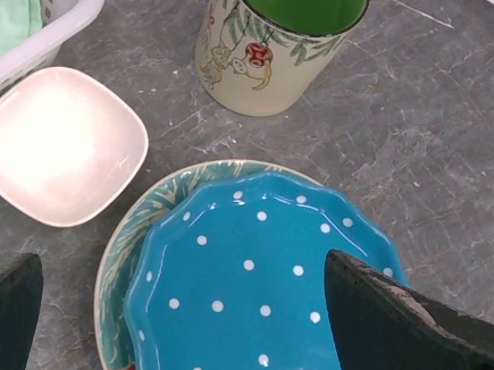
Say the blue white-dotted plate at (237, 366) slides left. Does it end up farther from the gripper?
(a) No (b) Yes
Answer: a
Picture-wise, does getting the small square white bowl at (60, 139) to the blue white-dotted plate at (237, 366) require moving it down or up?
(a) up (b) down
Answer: b
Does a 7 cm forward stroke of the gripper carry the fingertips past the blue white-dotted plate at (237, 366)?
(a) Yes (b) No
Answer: a
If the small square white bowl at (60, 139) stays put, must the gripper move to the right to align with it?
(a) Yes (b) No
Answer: b
